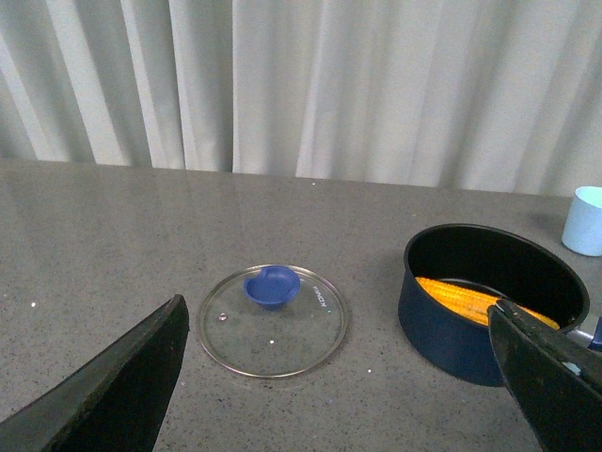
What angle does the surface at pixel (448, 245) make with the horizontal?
88°
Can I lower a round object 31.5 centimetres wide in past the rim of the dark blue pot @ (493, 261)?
no
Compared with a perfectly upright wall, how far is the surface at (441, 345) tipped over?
5°
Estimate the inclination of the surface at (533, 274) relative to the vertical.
2°
